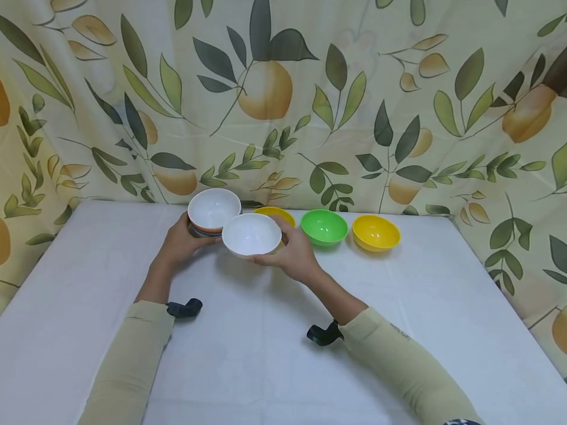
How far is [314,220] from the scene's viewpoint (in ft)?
2.26

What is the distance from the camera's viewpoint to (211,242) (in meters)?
0.59

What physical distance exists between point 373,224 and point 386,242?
5.3cm

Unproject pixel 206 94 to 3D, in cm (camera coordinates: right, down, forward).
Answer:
(-13.6, -23.0, 49.0)

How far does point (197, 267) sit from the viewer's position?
23.78 inches

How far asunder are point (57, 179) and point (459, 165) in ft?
3.07

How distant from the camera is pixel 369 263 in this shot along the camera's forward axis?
2.193 ft

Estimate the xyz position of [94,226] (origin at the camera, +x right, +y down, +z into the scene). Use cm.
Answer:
(-44.0, 3.6, 63.5)

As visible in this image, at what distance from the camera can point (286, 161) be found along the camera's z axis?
0.62 m

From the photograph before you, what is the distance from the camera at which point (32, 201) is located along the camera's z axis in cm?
52.0

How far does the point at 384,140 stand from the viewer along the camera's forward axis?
0.62 metres

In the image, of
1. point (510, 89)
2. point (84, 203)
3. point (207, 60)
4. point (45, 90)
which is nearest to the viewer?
point (207, 60)

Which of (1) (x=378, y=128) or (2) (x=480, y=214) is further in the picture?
(2) (x=480, y=214)

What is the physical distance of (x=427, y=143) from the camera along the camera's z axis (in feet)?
2.08

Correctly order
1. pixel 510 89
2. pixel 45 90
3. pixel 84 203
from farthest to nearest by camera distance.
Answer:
1. pixel 84 203
2. pixel 510 89
3. pixel 45 90

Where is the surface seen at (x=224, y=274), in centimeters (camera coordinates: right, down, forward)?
(-12.5, 14.7, 59.6)

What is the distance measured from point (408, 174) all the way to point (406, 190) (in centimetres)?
5.8

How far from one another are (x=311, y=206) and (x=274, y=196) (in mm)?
106

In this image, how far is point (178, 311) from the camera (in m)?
0.48

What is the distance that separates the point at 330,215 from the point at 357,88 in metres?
0.32

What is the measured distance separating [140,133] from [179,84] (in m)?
0.16

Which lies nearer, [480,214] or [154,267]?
[154,267]

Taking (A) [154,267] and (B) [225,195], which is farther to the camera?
(B) [225,195]
